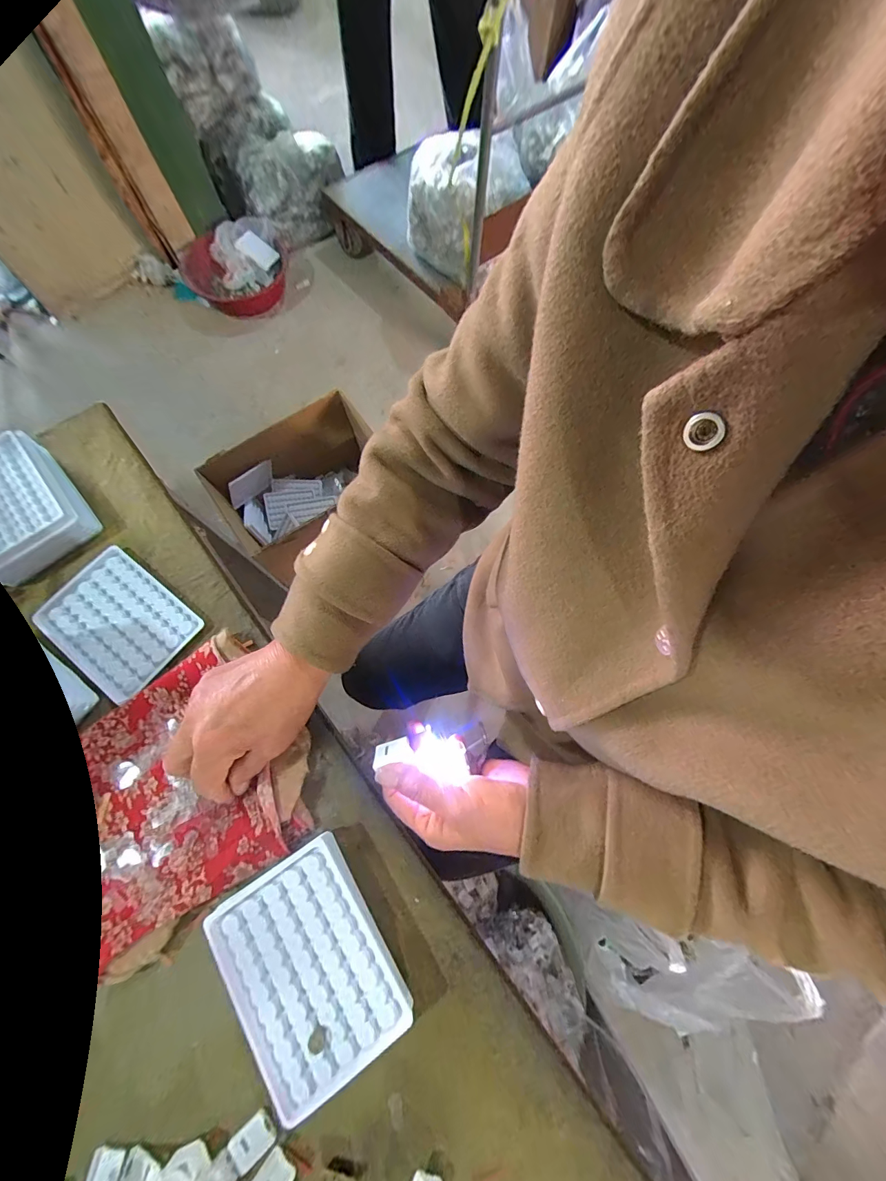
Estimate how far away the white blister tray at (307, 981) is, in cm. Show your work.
Edges: (258, 877), (356, 1077)
Real size ≈ 15.7 cm
Size in the image = sqrt((356 - 258)^2 + (1077 - 877)^2) = 223 px
Focal length ≈ 390 px
Depth = focal length * real size / size in the image = 390 * 15.7 / 223 = 27.5 cm
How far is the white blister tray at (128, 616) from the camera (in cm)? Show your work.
Edges: (74, 577), (165, 668)
Real size ≈ 11.8 cm
Size in the image = sqrt((165 - 74)^2 + (668 - 577)^2) = 129 px
Depth = focal length * real size / size in the image = 390 * 11.8 / 129 = 35.7 cm
